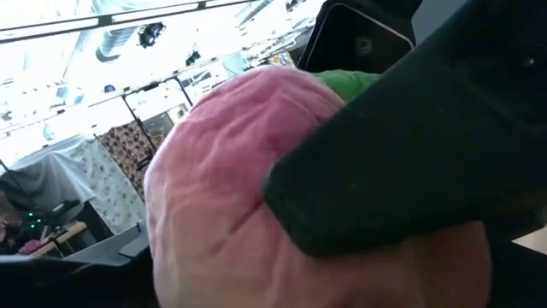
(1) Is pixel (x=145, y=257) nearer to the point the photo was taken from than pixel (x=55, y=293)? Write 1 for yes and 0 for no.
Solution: 0
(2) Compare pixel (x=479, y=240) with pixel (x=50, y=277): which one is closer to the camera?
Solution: pixel (x=50, y=277)
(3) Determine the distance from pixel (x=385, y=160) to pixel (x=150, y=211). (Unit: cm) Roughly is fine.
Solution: 6
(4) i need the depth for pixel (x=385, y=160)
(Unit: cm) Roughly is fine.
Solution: 5
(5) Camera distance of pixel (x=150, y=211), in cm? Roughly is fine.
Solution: 7
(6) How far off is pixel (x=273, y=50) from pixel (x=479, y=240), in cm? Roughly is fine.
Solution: 583
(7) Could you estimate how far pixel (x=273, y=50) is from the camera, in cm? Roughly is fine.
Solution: 549
